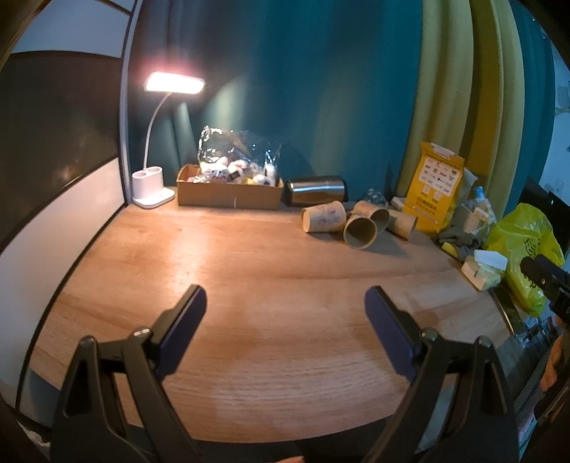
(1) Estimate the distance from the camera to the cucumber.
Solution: no cucumber visible
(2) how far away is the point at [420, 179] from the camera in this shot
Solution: 553 millimetres
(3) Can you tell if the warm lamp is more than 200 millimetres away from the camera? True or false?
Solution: true
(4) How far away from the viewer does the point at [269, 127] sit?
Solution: 541 millimetres
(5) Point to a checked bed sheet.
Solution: checked bed sheet not found
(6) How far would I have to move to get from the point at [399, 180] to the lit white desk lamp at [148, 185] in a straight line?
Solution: 801 millimetres
